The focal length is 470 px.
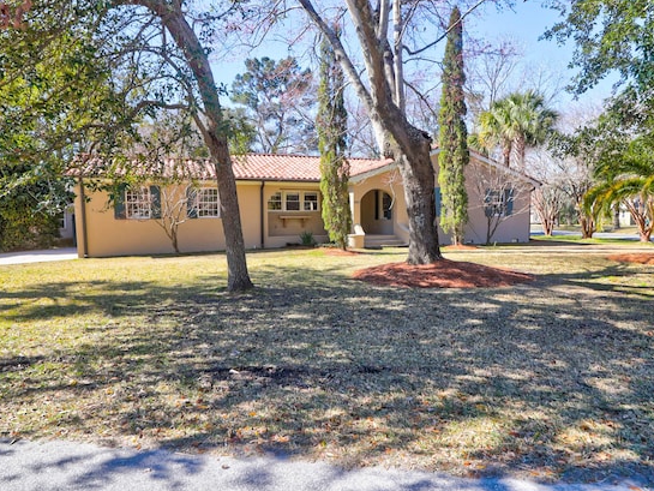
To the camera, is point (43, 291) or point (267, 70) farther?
point (267, 70)

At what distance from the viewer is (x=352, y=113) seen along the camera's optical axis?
17.8 meters

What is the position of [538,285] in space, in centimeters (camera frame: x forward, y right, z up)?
(885, 402, -75)

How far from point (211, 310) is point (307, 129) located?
87.2 feet

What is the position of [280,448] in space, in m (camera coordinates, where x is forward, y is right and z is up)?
(3.01, -0.30, -1.31)

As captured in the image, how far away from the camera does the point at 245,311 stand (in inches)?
274

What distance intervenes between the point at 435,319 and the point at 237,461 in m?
3.96

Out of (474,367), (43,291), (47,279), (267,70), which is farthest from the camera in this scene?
(267,70)

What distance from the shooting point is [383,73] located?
8.51 meters

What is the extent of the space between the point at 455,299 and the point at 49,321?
20.1 ft

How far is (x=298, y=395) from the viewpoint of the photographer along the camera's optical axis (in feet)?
12.6

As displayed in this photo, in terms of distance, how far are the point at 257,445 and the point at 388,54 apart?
8745 millimetres

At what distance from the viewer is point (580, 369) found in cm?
431

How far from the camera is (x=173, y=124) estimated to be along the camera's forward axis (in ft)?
25.7

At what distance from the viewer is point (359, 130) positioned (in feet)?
46.8

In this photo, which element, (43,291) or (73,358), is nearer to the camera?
(73,358)

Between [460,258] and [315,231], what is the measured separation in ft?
26.2

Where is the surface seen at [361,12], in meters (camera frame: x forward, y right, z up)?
(8.01, 0.60, 3.98)

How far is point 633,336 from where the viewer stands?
531 centimetres

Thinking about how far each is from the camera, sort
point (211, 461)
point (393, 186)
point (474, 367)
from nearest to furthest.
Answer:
point (211, 461) → point (474, 367) → point (393, 186)

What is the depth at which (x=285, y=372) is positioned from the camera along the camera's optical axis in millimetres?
4365

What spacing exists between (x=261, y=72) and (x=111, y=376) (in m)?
31.8
